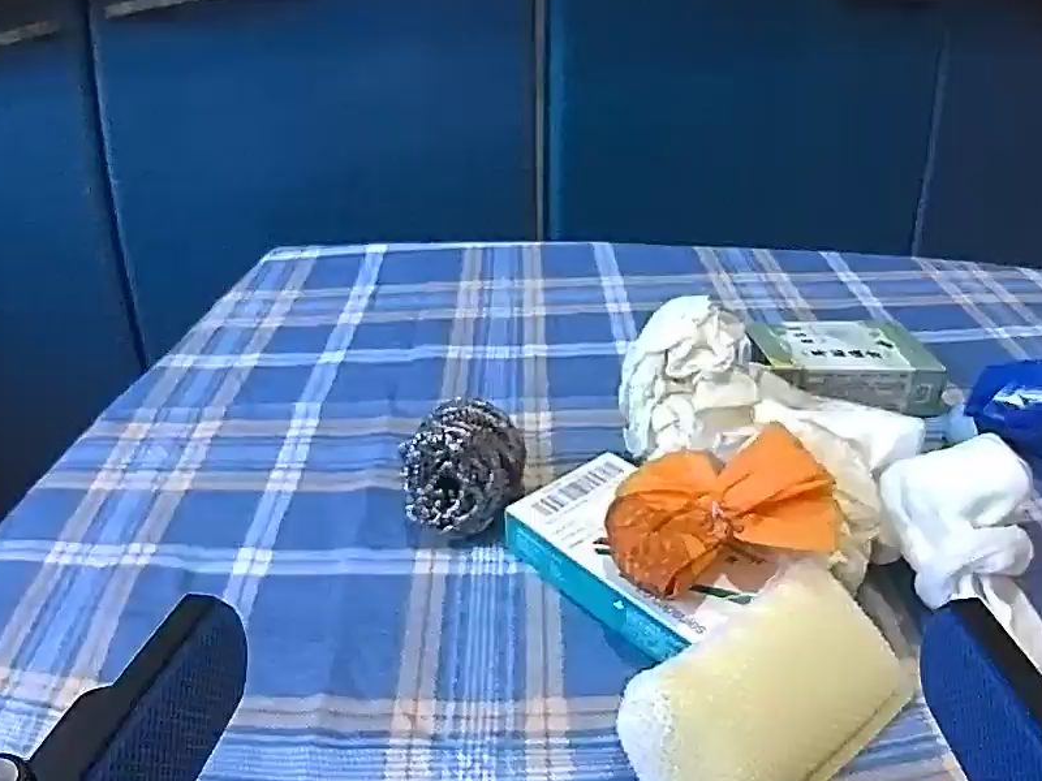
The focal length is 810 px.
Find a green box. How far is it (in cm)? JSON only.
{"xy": [851, 362], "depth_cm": 33.3}
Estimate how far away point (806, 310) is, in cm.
45.0
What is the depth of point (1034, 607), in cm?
24.0
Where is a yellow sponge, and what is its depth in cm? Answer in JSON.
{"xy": [760, 711], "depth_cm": 18.4}
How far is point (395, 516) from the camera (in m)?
0.29
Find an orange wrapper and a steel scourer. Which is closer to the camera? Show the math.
Orange wrapper: at (720, 509), depth: about 23.0 cm
Steel scourer: at (463, 466), depth: about 26.3 cm
Compare the depths: 23.0 < 26.3
Closer: orange wrapper
